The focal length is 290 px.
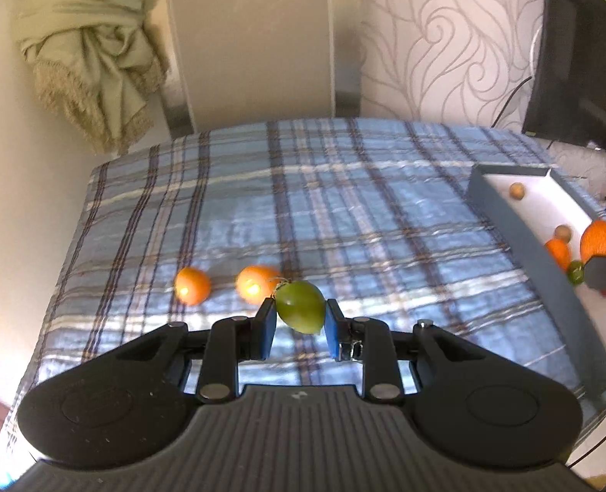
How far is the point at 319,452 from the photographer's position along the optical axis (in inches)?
1.72

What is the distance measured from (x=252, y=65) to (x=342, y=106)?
19.2 cm

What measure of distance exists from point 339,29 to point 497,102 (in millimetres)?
472

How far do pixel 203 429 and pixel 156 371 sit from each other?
25mm

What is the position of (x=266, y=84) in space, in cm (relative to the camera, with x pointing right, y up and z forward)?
(-6.8, 30.5, 48.2)

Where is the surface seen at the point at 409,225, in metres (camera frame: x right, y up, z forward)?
(0.115, 0.021, 0.295)

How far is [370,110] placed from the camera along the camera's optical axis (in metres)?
0.583

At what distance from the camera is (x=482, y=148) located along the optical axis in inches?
16.92

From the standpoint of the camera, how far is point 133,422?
0.149ft

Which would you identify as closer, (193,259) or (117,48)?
(193,259)

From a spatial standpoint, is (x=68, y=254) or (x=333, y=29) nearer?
(x=68, y=254)

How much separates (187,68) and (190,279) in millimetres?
434

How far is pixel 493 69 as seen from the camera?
19.44 inches

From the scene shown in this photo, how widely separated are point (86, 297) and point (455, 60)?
2.602ft

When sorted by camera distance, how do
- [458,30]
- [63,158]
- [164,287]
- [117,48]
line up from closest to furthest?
1. [164,287]
2. [117,48]
3. [63,158]
4. [458,30]

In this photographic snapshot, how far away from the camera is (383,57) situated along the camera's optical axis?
0.493 m

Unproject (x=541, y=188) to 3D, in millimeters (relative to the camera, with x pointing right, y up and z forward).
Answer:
(367, 85, 324)

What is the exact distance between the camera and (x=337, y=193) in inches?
13.43

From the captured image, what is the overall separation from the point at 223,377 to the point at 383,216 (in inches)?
10.67

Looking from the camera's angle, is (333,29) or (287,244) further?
(333,29)

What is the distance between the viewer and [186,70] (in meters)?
0.438

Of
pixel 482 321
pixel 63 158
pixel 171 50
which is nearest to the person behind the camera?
pixel 482 321

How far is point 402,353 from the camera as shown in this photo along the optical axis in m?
0.089
